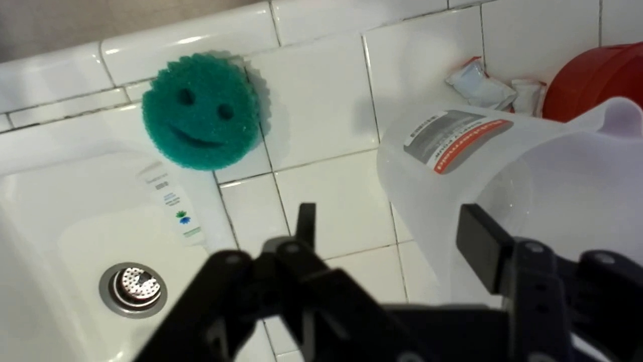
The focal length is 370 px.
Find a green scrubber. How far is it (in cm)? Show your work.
Location: (199, 101)
Edge pixels: (178, 60), (224, 167)
Size in the image = sqrt((224 - 178)^2 + (167 - 60)^2) = 116 px
Real size ≈ 9.4 cm
Depth = focal length * real size / size in the image = 370 * 9.4 / 116 = 30.0 cm
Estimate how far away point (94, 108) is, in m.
0.34
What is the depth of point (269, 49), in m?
0.33
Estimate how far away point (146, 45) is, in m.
0.33
